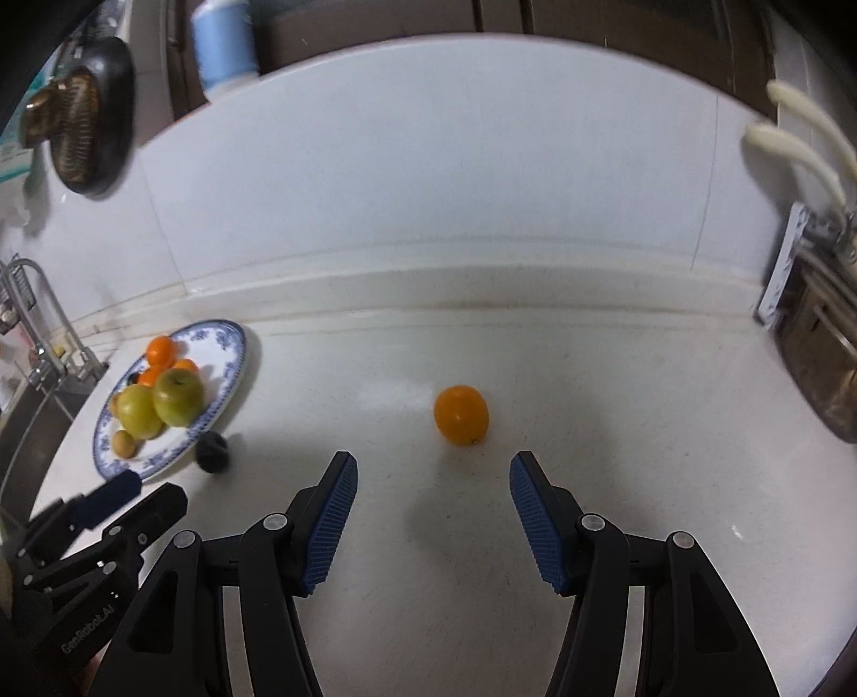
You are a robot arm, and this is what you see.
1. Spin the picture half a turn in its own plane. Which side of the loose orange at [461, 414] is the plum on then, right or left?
right
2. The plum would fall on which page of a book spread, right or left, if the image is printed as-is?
left
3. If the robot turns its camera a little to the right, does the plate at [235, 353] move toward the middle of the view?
no
